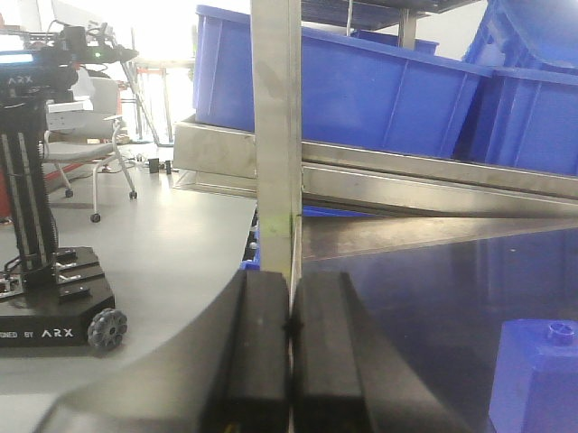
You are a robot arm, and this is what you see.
What depth would a depth sensor at the camera report for the point at [321, 58]? Give it in inches.
=> 26.5
Determine whether the point at [429, 105] is positioned farther from the camera than the point at [76, 202].
=> no
From where this photo was taken, how far away is the point at [77, 216]? Give it in inches.
=> 96.6
